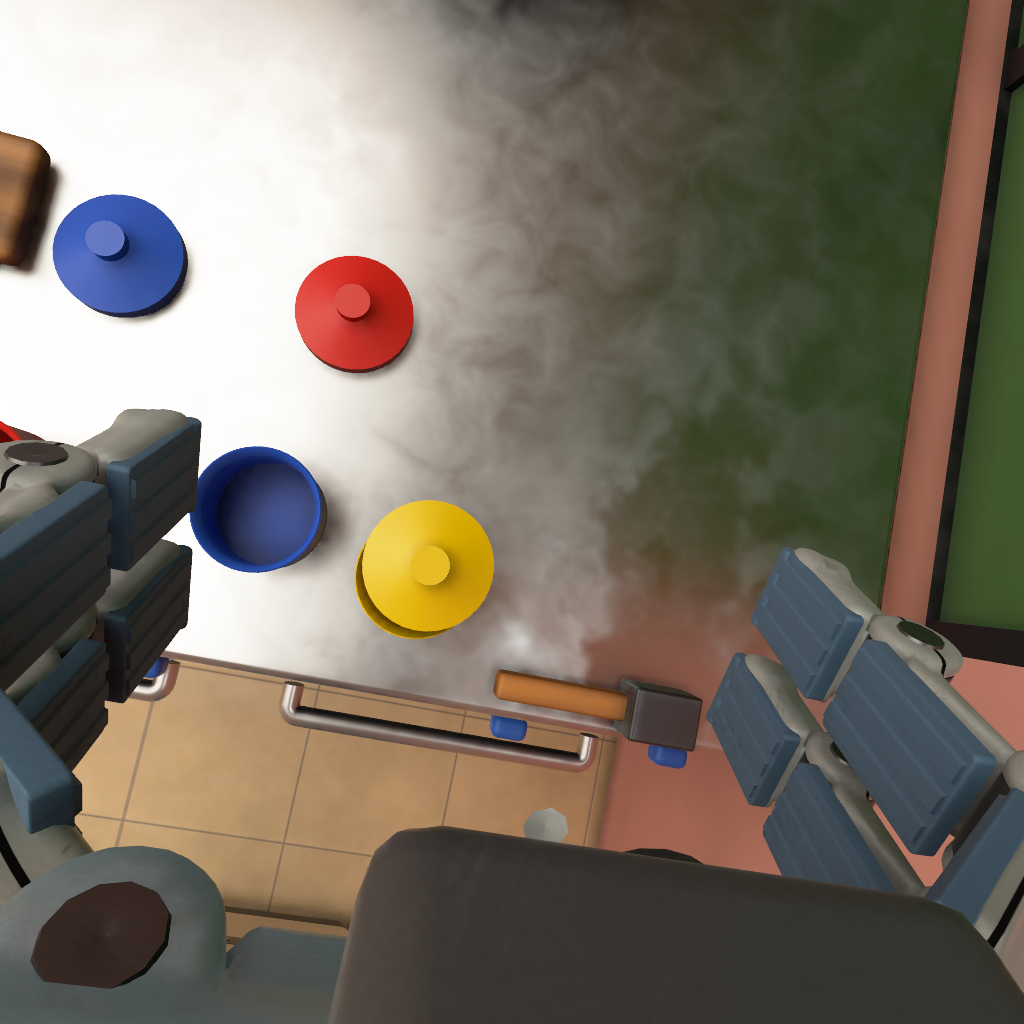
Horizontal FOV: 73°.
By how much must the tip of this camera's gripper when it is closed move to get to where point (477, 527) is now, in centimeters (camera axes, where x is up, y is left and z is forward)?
(0.4, 2.0, 37.2)

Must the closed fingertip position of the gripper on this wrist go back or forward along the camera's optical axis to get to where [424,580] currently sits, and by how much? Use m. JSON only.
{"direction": "forward", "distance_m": 0.339}

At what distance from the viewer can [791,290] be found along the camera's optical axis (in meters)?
0.66

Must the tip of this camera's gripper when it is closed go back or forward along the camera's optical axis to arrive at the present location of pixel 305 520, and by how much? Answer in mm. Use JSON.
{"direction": "forward", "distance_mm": 420}

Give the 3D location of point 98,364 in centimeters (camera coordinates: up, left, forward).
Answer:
(11.9, 33.4, 55.6)

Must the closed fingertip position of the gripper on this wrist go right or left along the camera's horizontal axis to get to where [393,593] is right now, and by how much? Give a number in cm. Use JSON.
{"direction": "left", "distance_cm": 8.0}

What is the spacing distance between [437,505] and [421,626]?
0.09 metres

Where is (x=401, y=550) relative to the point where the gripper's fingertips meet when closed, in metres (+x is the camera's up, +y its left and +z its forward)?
(-0.013, 0.074, 0.352)

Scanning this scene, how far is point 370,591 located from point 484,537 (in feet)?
0.31

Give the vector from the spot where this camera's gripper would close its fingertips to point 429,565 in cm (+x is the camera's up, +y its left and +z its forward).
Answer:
(-2.3, 5.2, 34.0)

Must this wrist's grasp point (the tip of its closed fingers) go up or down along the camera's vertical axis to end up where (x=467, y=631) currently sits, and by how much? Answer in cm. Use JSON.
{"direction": "down", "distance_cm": 8.6}

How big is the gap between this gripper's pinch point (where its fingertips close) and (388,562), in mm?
364

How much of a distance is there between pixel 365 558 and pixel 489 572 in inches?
3.65

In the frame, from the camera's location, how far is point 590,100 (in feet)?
2.09

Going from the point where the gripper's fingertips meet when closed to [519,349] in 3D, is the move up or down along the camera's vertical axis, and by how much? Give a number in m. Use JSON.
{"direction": "up", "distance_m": 0.160}

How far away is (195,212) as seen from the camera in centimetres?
57.6

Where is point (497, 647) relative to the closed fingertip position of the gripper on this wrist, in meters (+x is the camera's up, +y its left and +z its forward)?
(-0.101, 0.006, 0.440)

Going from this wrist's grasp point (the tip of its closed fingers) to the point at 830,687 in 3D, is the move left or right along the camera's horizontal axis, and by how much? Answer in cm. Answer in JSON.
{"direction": "right", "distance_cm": 6.6}

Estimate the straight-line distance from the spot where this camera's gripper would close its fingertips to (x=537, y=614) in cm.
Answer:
45.4

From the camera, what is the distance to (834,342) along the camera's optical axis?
2.162ft
